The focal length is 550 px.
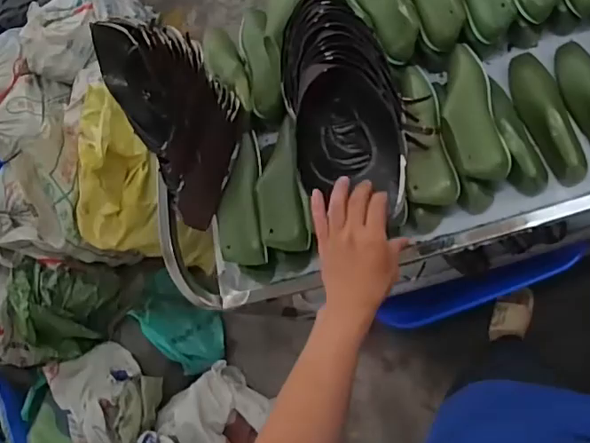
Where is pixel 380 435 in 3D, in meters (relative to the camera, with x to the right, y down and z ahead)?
(0.227, 0.662, 1.596)

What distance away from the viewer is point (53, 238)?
174.6 centimetres

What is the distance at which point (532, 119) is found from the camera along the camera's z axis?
805 mm

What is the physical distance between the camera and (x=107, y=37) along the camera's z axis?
0.901 m

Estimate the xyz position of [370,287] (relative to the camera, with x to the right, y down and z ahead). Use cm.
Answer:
(8.6, 7.7, 63.2)

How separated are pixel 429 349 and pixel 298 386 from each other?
3.490 feet

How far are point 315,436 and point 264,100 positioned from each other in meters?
0.603

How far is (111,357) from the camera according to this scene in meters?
1.970

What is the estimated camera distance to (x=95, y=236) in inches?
65.96

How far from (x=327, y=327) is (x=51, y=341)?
5.428 feet

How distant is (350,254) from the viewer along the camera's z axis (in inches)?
25.19

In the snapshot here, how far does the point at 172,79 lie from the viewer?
899mm

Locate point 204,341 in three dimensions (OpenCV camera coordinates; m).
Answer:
(-0.329, 0.409, 1.853)

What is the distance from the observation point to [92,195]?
164.0 cm

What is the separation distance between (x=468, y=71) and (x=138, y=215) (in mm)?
1134

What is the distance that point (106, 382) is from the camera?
6.170 feet
